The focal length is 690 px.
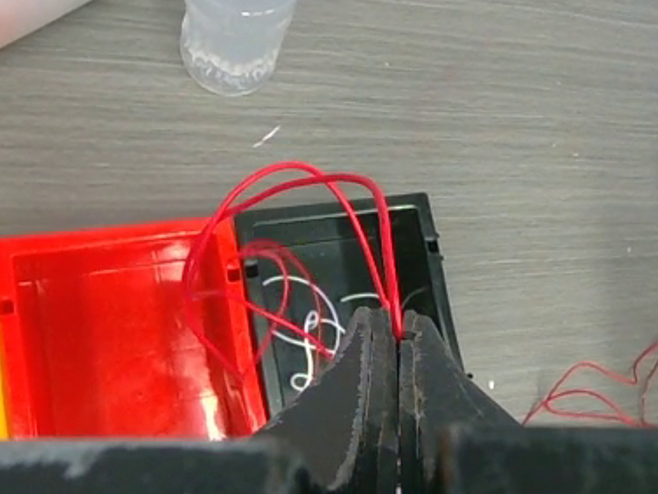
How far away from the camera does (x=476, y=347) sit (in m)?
0.50

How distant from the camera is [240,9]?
37.7cm

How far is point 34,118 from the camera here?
0.45 m

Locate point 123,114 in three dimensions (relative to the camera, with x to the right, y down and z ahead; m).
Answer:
(-0.132, -0.086, 0.465)

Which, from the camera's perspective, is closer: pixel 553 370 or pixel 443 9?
pixel 553 370

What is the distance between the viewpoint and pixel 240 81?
467 mm

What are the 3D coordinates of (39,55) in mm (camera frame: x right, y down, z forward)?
(-182, -122, 458)

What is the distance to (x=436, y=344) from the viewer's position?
0.401 feet

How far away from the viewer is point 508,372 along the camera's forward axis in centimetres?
49.9

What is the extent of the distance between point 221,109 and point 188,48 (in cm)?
4.7

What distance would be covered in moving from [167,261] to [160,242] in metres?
0.06

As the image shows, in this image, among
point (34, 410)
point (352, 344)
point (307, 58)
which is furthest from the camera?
point (307, 58)

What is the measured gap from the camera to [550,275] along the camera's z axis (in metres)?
0.52

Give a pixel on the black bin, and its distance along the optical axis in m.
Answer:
[431, 261], 0.415 m

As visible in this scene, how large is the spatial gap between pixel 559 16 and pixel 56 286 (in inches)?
17.63

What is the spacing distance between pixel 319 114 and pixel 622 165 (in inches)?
10.45

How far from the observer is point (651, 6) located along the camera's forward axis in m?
0.61

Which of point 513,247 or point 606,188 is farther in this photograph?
point 606,188

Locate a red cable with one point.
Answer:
(300, 172)
